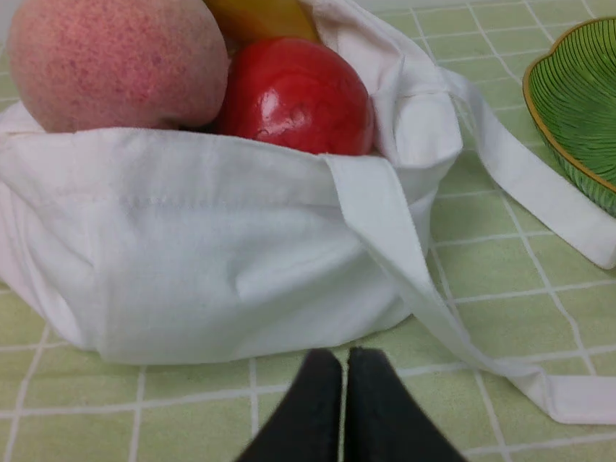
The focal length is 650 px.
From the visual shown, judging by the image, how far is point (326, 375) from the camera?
0.10 metres

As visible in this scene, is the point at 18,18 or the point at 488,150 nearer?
the point at 18,18

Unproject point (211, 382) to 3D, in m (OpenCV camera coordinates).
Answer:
(-0.041, 0.064, 0.278)

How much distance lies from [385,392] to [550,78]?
0.36 m

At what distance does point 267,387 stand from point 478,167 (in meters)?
0.18

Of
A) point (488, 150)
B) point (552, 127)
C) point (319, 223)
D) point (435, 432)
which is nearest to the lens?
point (435, 432)

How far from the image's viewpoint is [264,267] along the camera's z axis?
240mm

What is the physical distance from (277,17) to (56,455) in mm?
201

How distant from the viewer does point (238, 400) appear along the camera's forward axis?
0.887 ft

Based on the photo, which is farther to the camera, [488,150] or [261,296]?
[488,150]

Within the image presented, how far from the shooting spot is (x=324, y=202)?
243 millimetres

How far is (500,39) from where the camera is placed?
49.8 centimetres

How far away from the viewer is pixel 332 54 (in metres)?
0.28

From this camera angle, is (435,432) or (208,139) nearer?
(435,432)

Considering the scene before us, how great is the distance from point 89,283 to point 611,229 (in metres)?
0.24

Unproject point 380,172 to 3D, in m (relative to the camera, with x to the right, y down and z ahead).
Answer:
(0.026, -0.021, 0.235)

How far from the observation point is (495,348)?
0.924 feet

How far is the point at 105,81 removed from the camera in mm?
207

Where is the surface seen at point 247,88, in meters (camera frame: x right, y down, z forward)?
(-0.024, -0.056, 0.260)

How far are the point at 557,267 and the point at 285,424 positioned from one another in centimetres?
26.0

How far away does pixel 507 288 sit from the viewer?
30.8 centimetres

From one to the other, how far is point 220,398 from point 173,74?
133 mm

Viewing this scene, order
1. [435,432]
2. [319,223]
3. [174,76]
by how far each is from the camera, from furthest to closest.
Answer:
[319,223], [174,76], [435,432]
